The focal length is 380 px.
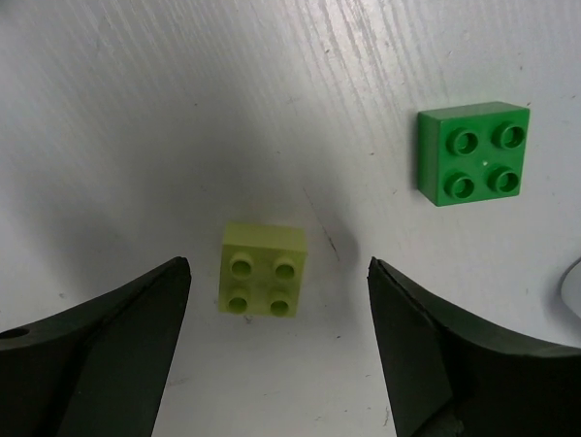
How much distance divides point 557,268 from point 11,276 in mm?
244

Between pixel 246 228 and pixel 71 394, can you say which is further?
pixel 246 228

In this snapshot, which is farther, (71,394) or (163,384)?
(163,384)

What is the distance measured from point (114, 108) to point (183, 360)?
0.391ft

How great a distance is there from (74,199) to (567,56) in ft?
0.63

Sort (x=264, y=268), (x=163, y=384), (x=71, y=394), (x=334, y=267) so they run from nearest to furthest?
(x=71, y=394), (x=163, y=384), (x=264, y=268), (x=334, y=267)

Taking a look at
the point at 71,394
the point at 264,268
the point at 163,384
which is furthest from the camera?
the point at 264,268

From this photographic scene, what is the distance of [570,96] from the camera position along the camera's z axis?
0.14m

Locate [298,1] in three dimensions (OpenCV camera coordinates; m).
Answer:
(0.003, -0.071, 0.125)

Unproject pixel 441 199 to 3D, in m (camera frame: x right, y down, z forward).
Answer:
(0.055, -0.007, 0.137)

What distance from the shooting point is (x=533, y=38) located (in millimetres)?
133

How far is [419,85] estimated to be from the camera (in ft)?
0.45

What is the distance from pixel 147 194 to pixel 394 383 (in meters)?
0.11

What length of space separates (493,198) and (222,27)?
0.11 metres

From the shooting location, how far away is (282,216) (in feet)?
0.51

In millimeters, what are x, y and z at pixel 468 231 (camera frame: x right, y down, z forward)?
(77, 6, 164)

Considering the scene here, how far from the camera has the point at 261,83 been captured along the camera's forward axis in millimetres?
134

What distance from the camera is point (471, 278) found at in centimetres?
17.4

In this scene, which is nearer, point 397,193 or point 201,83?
point 201,83

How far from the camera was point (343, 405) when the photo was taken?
0.666 ft

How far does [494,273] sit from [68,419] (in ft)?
0.56

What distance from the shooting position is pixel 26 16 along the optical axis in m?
0.12

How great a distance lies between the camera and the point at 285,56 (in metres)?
0.13
